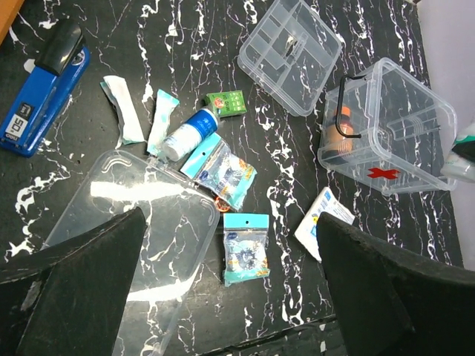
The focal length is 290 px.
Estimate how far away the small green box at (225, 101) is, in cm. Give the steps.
Actual span: about 3.5 cm
Edges: (224, 92), (227, 116)
Span in the image = sqrt((227 - 224)^2 + (116 - 92)^2) = 24 px
Depth = focal length * actual span / span in the image = 290 * 3.5 / 24 = 42.3 cm
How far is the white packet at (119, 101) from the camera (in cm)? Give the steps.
Actual span: about 8.8 cm
Edges: (110, 76), (135, 142)
Span in the image = sqrt((135 - 110)^2 + (142 - 76)^2) = 71 px
Depth = focal length * actual span / span in the image = 290 * 8.8 / 71 = 35.9 cm
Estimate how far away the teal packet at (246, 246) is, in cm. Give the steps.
Actual span: about 9.0 cm
Edges: (246, 213), (246, 279)
Span in the image = 279 - 213 = 66 px
Depth = focal length * actual span / span in the image = 290 * 9.0 / 66 = 39.5 cm
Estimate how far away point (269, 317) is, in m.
0.42
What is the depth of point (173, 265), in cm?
36.8
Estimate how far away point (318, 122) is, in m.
0.53
